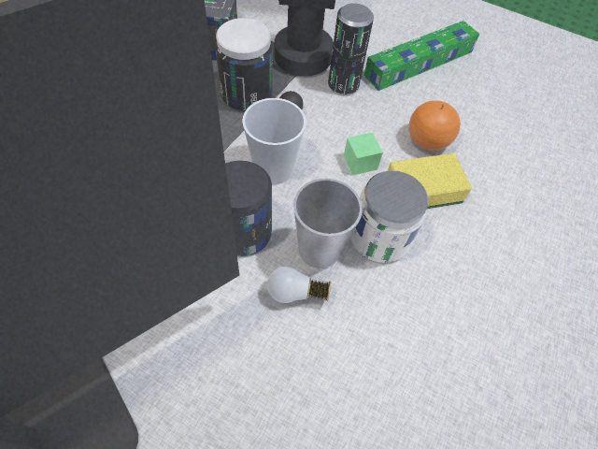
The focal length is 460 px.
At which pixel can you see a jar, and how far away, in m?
(244, 62), 0.649 m

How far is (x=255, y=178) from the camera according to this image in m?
0.53

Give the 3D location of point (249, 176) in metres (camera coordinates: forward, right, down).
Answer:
(0.529, -0.056, -0.055)

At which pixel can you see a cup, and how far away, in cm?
(275,129), 65.1 cm

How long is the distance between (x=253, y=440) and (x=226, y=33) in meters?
0.53

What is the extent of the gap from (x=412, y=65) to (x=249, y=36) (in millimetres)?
284

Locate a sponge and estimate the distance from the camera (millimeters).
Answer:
[437, 178], 636 millimeters

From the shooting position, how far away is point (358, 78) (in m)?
0.74

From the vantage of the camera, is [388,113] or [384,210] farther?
[388,113]

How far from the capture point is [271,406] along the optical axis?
0.51 meters

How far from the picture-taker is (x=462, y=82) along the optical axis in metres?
0.80

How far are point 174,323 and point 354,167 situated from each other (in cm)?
32.4

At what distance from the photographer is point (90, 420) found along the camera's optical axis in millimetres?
478

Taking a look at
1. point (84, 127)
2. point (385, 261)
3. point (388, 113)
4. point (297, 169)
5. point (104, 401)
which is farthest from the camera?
point (388, 113)

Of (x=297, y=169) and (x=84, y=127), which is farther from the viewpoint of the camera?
(x=297, y=169)

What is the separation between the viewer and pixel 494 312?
0.58 m

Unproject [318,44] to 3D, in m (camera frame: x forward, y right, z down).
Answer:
(0.758, 0.031, -0.296)

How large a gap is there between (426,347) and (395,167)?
24.4 centimetres

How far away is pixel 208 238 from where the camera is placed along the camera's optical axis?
40.3 cm

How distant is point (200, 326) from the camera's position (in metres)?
0.55
